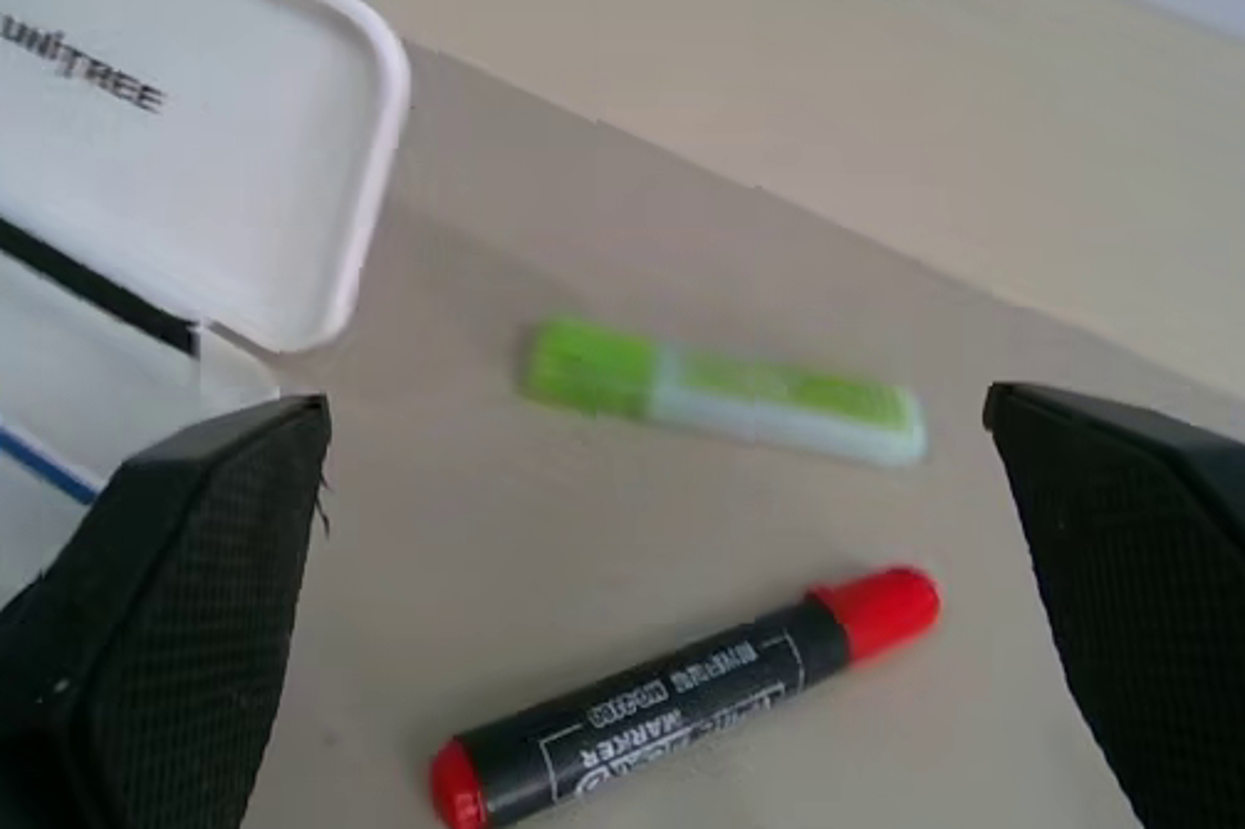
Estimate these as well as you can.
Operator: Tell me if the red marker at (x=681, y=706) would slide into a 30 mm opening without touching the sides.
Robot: yep
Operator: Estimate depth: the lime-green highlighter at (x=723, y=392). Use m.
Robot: 0.272 m
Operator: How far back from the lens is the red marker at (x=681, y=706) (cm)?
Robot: 20.2 cm
